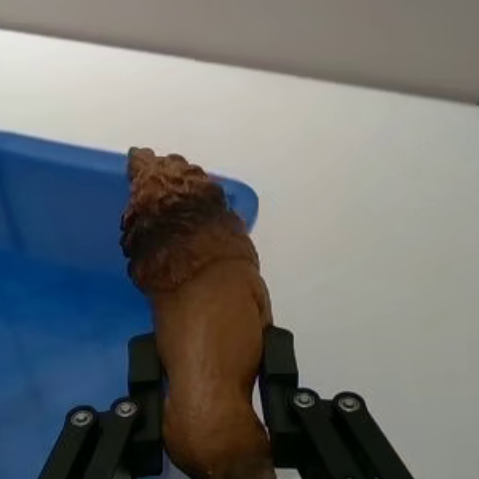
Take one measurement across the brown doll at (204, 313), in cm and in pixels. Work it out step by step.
Physical span ~ 3.0 cm
Edge pixels: (154, 324), (269, 300)
Span in pixels = sqrt((269 - 154)**2 + (324 - 300)**2) = 117 px
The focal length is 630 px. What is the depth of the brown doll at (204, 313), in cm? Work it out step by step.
Depth = focal length * physical span / span in pixels = 630 * 3.0 / 117 = 16.2 cm
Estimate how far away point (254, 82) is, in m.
0.477
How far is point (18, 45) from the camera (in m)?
0.532
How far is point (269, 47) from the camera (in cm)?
49.7
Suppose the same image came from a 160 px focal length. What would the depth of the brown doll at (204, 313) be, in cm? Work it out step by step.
Depth = focal length * physical span / span in pixels = 160 * 3.0 / 117 = 4.1 cm
